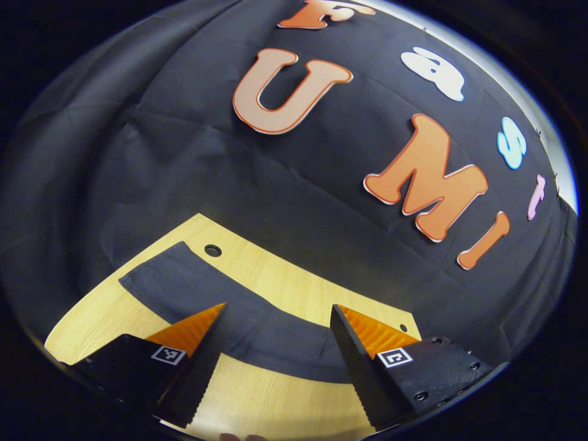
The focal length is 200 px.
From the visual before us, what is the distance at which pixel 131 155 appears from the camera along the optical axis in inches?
18.36

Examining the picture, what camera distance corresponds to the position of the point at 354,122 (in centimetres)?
42.4

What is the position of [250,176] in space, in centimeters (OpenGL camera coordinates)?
(-13.5, 15.6, -58.7)

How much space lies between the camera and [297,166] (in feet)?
1.750

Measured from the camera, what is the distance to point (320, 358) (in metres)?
0.394

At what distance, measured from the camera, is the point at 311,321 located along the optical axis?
20.45 inches

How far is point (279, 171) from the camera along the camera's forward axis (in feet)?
1.818

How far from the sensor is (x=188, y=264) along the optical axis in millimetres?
470

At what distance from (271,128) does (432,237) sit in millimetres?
629

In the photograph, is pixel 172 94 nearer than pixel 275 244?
Yes

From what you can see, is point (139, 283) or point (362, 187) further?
point (362, 187)

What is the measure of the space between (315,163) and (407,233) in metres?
0.385

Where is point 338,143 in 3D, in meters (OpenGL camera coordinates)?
(0.117, 0.228, -0.464)

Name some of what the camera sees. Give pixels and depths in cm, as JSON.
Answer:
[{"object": "light wooden table", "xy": [283, 288], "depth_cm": 60.6}]

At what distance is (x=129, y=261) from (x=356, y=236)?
0.672 meters

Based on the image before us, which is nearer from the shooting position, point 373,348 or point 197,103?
point 373,348

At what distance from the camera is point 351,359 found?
0.271 ft

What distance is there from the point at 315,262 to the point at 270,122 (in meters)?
0.551
